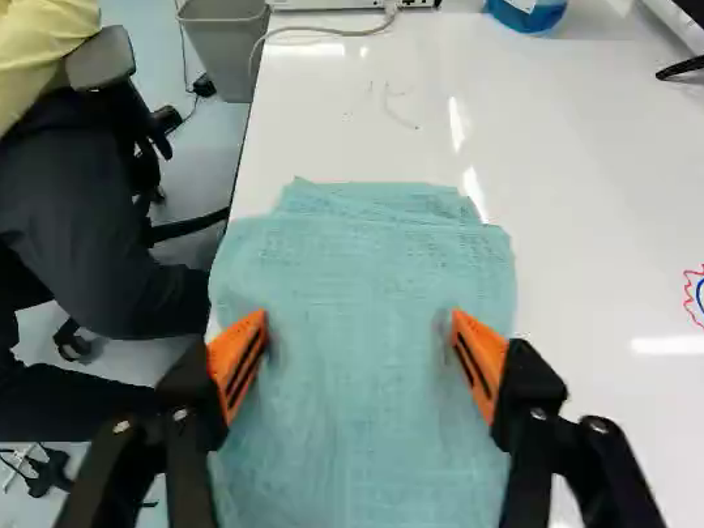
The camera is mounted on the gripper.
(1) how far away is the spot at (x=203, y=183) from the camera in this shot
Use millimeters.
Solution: Somewhere near 1280 millimeters.
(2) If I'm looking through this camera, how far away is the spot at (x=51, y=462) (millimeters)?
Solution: 806 millimeters or so.
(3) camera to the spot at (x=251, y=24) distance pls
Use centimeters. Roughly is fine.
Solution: It's about 120 centimeters away.
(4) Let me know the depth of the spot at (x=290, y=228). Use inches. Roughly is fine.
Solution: Estimated at 9 inches.
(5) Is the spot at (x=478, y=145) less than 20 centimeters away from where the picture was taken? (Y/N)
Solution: N
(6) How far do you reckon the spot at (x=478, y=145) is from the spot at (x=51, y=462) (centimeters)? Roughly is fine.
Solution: Looks like 122 centimeters.
